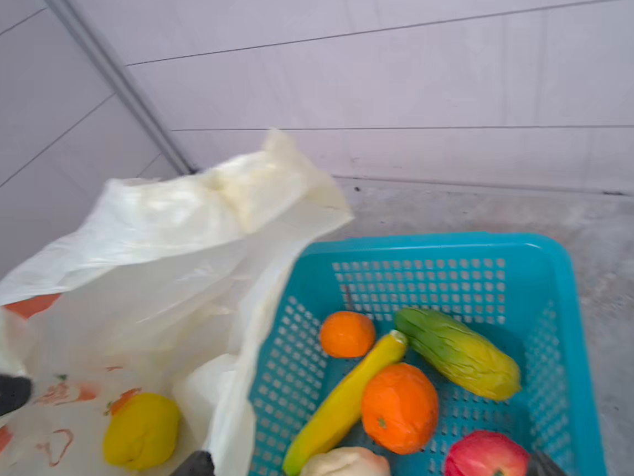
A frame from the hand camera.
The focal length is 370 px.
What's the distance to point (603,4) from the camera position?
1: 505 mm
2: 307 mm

2: 307 mm

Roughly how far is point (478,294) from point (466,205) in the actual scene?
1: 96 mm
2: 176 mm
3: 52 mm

2: 176 mm

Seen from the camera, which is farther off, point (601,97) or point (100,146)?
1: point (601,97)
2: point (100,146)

2: point (100,146)

